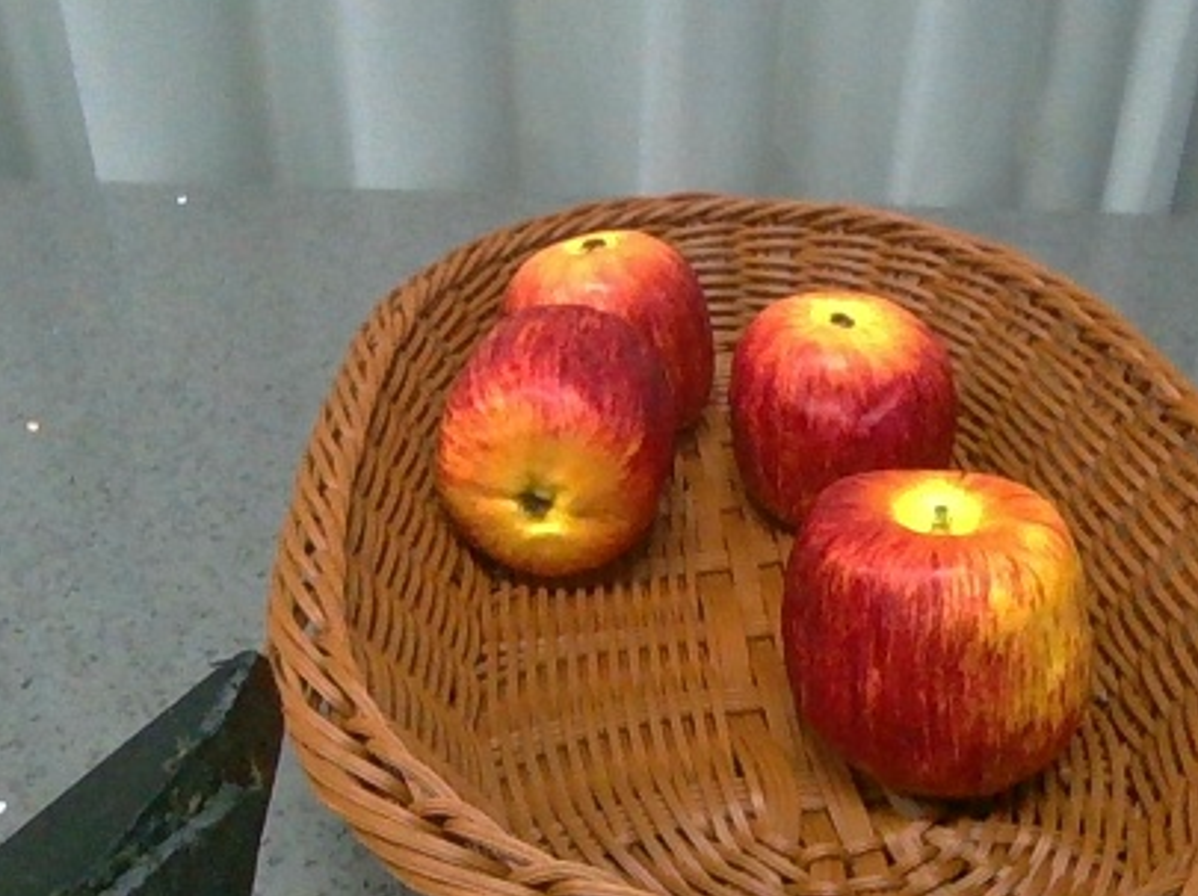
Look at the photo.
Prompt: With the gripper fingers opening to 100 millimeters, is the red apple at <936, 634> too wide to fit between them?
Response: No

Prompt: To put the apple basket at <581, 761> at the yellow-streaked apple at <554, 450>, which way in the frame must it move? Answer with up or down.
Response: up

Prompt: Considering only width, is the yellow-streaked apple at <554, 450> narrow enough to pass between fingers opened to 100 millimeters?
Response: Yes

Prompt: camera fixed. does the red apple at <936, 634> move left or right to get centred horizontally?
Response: left

